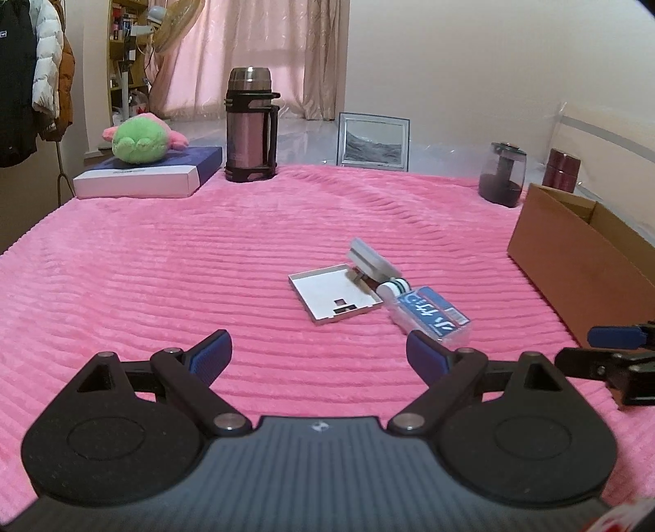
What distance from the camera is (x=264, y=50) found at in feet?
5.583

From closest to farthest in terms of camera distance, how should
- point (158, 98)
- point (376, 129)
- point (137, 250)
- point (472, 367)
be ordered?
point (472, 367) → point (137, 250) → point (376, 129) → point (158, 98)

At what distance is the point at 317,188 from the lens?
2.170 feet

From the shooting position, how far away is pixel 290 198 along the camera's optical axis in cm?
61.2

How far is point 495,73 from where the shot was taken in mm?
1155

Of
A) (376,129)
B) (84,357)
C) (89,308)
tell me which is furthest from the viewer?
(376,129)

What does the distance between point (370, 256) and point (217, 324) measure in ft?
0.621

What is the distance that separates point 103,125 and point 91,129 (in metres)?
0.120

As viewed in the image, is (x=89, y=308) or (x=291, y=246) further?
(x=291, y=246)

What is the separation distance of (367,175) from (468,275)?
0.411 metres

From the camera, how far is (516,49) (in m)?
1.062

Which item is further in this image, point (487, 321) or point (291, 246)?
point (291, 246)

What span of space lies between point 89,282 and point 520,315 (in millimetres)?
585

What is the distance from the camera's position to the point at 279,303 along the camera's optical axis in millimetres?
345

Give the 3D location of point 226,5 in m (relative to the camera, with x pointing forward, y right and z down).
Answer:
(1.494, -0.636, -1.744)

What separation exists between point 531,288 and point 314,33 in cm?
197.6

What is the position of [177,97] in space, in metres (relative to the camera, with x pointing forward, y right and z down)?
(1.816, -1.027, -1.170)

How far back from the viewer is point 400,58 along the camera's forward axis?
1.152m

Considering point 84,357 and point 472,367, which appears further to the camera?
point 84,357

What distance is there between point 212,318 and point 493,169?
0.730 metres

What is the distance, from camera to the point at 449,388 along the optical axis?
7.3 cm

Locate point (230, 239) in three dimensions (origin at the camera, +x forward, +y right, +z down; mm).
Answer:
(463, -138, -31)

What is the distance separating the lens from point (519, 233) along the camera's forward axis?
41.5cm
